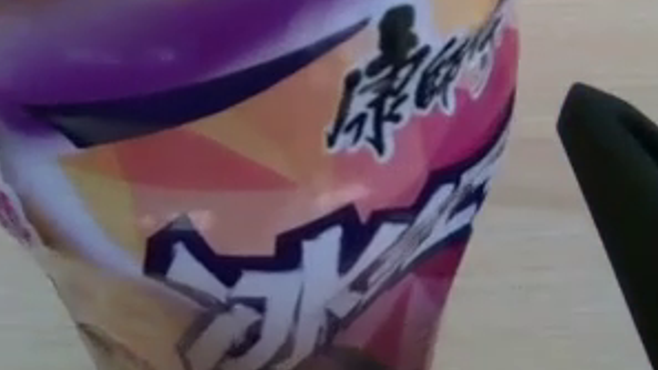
<question>Looking at this photo, is pixel (477,289) farther from the camera than pixel (539,100)?</question>
<answer>no</answer>
<question>Depth estimate for pixel (473,344), please. I need it in millimetres. Number only.</question>
<answer>205</answer>
<question>Compute the depth of pixel (597,353) in camera coordinates. I need it in millimetres. Number only.</question>
<answer>203</answer>
<question>Let me check the distance from pixel (473,344) to pixel (597,353). I need it in millimetres. Number only.</question>
<answer>31</answer>
<question>Is the camera closer to pixel (9,302) than to pixel (535,103)?</question>
<answer>yes</answer>
<question>Give the 3D distance separating pixel (9,302) and pixel (535,103). I need it in millimetres. Number only.</question>
<answer>193</answer>
